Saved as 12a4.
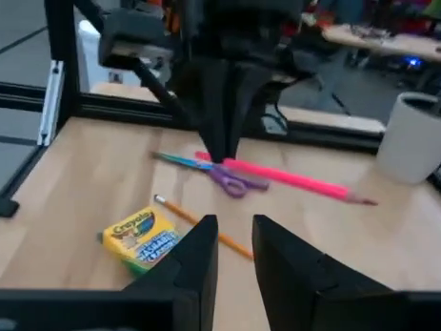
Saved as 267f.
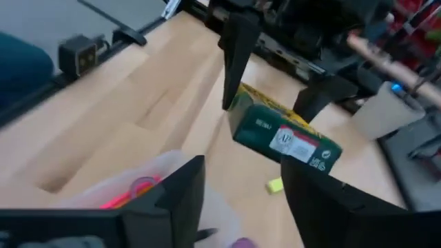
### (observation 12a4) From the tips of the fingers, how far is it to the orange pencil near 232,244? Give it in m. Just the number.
0.302

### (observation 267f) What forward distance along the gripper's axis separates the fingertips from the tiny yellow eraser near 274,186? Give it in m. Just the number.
0.217

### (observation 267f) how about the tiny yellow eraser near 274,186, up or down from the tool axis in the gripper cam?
down

